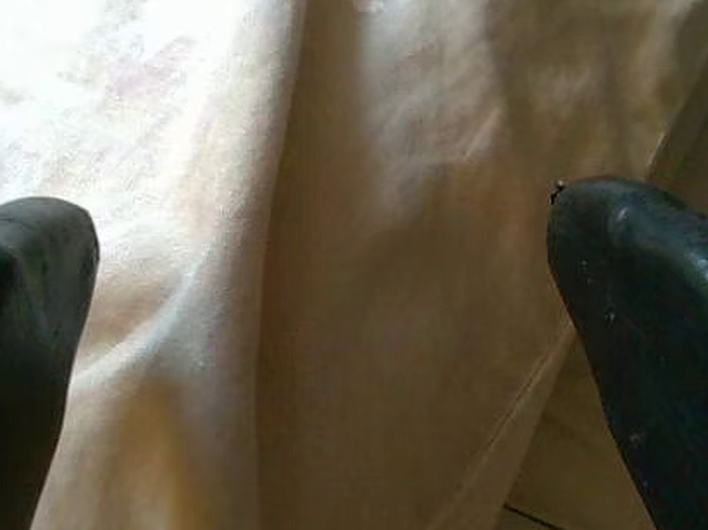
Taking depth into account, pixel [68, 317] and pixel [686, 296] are 72 mm apart.
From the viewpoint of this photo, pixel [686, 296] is 68 mm away.
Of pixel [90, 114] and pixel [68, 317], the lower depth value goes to pixel [68, 317].
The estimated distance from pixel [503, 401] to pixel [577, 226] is 69 mm.
